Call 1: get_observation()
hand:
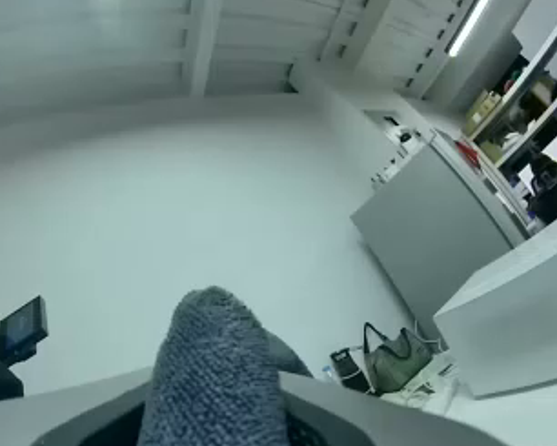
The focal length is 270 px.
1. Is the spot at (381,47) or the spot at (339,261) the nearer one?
The spot at (339,261).
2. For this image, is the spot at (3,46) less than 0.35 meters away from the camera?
No.
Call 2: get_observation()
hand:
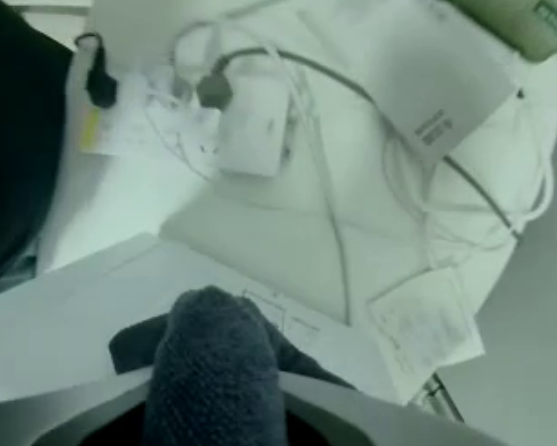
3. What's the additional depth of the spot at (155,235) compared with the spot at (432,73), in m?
0.074 meters.
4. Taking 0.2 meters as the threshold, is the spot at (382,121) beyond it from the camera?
Yes.
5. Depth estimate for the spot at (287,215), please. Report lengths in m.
0.286 meters.
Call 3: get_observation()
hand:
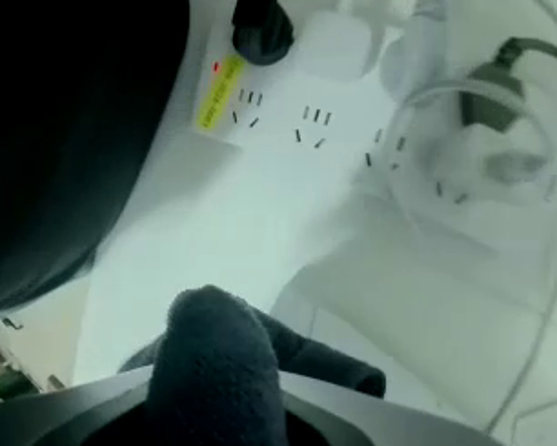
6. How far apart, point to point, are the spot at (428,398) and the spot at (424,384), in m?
0.017 meters.
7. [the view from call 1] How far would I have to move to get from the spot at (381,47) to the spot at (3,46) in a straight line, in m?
2.925 meters.
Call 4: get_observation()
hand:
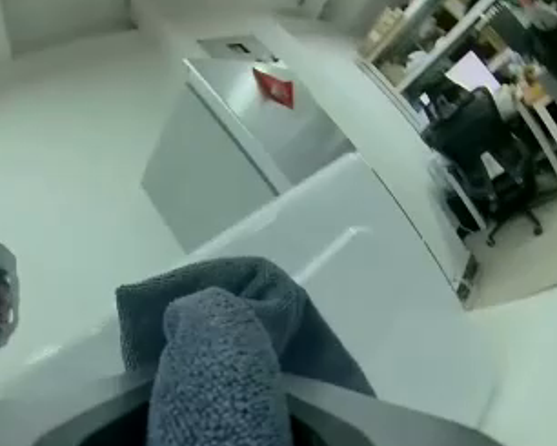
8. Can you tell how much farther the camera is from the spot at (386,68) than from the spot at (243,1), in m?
0.723 meters.
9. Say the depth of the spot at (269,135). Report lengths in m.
0.619 meters.
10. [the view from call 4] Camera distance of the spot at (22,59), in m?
0.963 meters.
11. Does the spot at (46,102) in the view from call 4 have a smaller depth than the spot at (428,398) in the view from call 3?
No.
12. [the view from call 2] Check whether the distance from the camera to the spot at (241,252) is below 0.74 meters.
Yes.
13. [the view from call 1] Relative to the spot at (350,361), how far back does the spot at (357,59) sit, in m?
1.243 meters.
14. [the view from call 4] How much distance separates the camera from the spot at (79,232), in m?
0.841 meters.
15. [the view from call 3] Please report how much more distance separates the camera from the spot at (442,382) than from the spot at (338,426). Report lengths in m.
0.139 meters.
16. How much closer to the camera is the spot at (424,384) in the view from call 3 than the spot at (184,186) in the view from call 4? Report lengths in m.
0.579 meters.
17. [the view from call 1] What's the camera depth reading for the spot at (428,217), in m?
1.046 meters.
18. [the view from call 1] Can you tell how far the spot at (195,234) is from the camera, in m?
1.088 meters.
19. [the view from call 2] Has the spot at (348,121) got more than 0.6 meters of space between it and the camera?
No.
